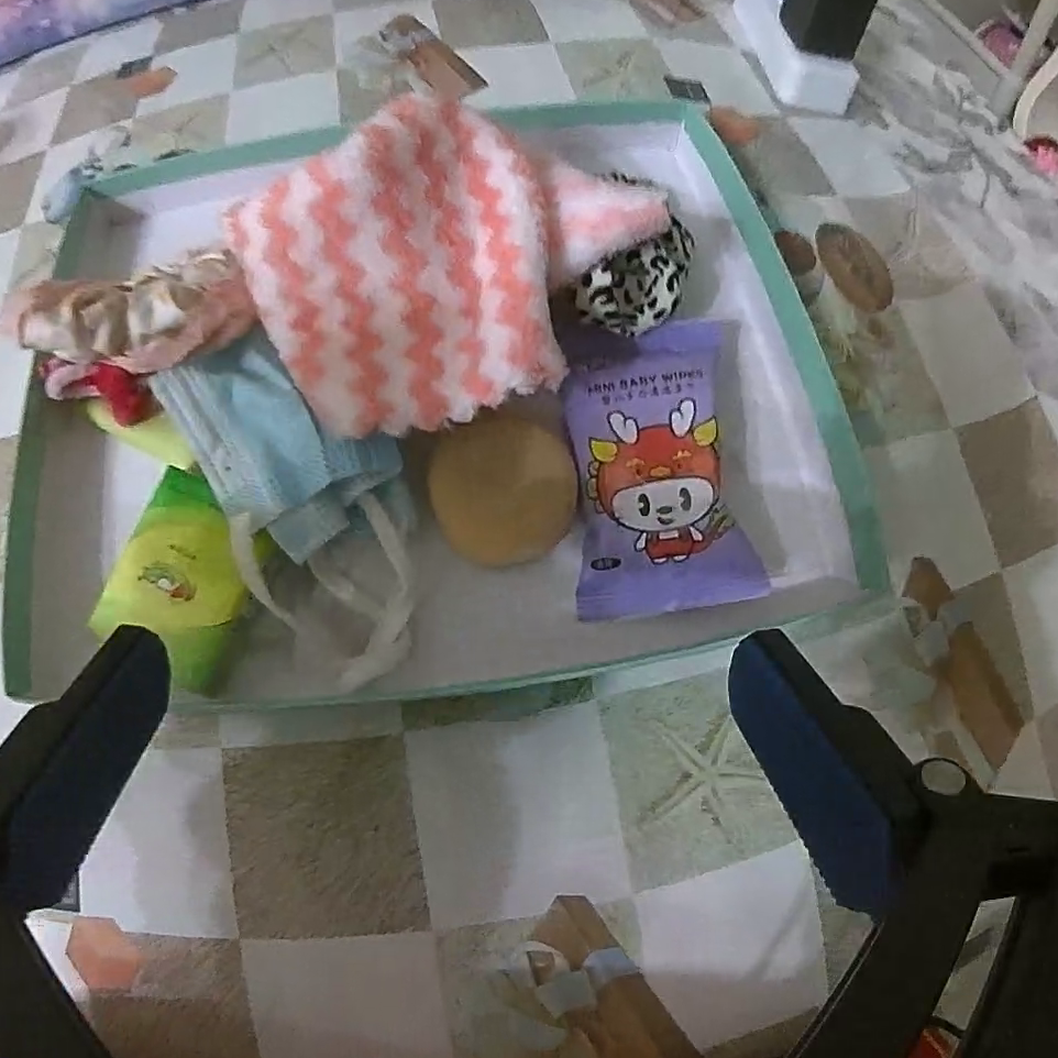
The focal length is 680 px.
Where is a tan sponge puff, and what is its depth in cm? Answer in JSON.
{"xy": [503, 489], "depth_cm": 21.9}
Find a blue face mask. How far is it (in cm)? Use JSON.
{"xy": [267, 451], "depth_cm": 21.2}
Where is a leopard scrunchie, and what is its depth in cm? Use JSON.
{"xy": [637, 288], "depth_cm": 22.6}
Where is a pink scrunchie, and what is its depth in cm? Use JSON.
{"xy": [114, 317], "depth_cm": 19.6}
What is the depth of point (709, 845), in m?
0.175
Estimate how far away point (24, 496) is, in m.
0.216
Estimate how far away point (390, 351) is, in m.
0.204
